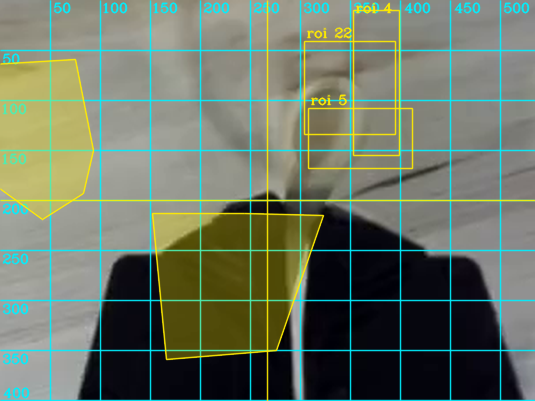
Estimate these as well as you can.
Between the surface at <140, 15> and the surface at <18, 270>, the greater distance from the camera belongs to the surface at <18, 270>.
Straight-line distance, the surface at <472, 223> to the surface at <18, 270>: 0.243 meters.
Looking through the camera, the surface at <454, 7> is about 0.299 meters away.
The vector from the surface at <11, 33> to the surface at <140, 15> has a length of 0.064 meters.
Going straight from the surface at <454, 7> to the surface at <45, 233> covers 0.238 meters.
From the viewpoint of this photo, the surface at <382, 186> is 0.330 meters away.
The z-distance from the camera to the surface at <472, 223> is 0.334 meters.
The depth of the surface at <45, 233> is 0.348 meters.
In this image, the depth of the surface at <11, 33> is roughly 0.314 meters.
